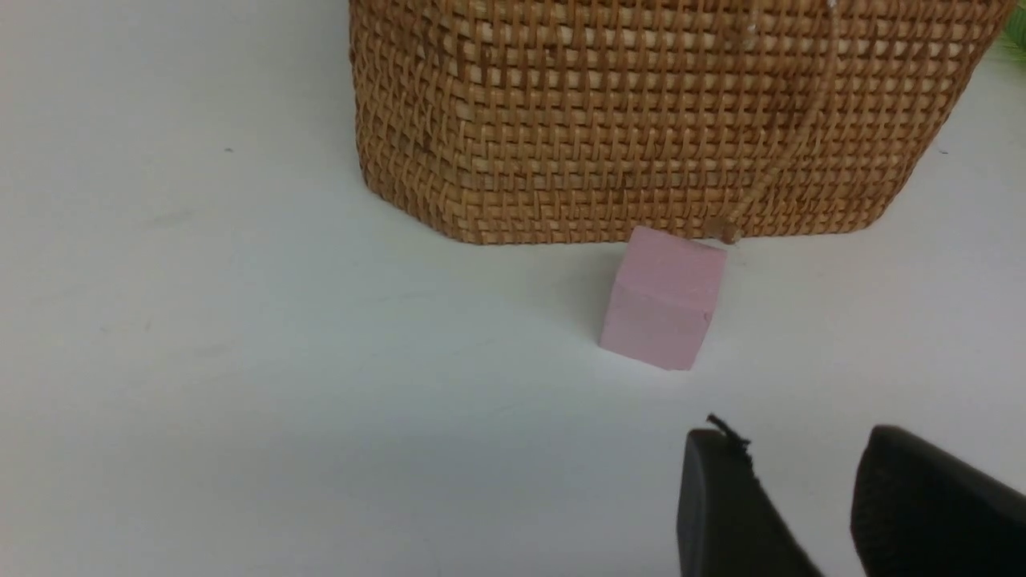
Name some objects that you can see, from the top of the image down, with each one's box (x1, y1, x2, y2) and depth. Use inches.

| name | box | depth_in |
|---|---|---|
| brown wicker basket | [350, 0, 1016, 244] | 10.2 |
| pink block | [600, 227, 726, 369] | 9.6 |

